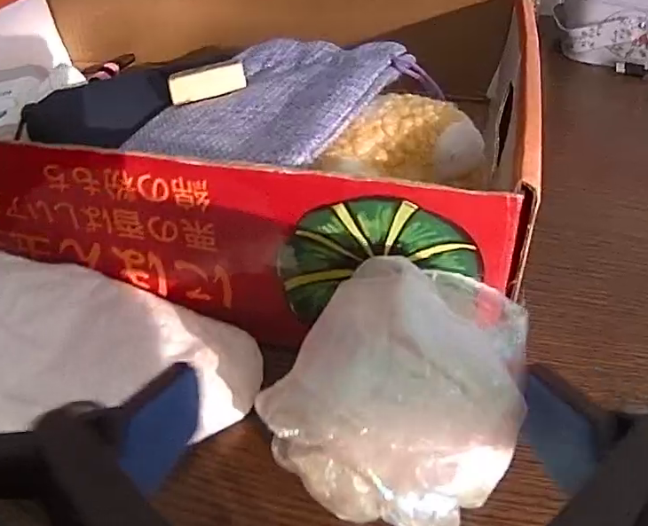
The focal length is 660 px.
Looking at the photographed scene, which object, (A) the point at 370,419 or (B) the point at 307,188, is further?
(B) the point at 307,188

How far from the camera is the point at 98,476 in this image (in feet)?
0.246

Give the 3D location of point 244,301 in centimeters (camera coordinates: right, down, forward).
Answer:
(-2.5, 1.2, 20.7)

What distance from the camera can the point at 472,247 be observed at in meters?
0.172

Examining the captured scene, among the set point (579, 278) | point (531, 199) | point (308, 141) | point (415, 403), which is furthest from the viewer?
point (579, 278)

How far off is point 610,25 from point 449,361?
0.382m

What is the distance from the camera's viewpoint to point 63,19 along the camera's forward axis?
0.416 metres

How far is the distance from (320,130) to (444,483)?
11.7cm

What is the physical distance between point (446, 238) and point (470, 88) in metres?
0.228

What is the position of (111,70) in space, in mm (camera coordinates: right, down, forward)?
(-133, -117, 382)

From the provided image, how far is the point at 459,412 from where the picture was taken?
0.137 m

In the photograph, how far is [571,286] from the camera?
0.793ft

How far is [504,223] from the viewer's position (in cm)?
16.5

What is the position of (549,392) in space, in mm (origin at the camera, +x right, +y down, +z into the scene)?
(45, 26, 125)

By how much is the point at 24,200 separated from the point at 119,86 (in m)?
0.099

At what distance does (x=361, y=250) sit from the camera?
181 millimetres

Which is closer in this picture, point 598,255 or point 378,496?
point 378,496

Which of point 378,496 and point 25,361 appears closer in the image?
point 378,496

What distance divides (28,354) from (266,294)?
0.077m

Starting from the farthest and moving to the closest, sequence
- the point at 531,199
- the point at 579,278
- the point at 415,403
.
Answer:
the point at 579,278
the point at 531,199
the point at 415,403

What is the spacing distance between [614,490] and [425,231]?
0.109m

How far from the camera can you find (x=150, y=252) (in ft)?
0.671

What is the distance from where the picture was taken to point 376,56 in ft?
0.867
